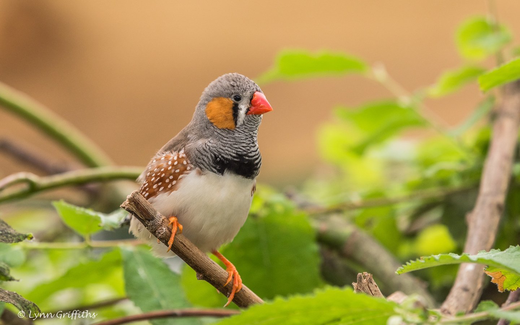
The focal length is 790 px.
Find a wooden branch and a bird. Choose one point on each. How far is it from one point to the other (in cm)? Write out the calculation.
Wooden branch: pixel (186, 250), depth ≈ 30.9 cm
Bird: pixel (208, 170), depth ≈ 36.0 cm
Gap in the image plane ≈ 3.1 cm
Depth gap = 36.0 - 30.9 = 5.1 cm
Straight-line distance = √(gap in the image plane² + depth gap²) = √(3.1² + 5.1²) = 6.0 cm
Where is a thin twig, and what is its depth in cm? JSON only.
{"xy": [387, 199], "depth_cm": 45.7}
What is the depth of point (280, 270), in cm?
39.9
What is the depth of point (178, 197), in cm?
35.6
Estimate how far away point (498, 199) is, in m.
0.38
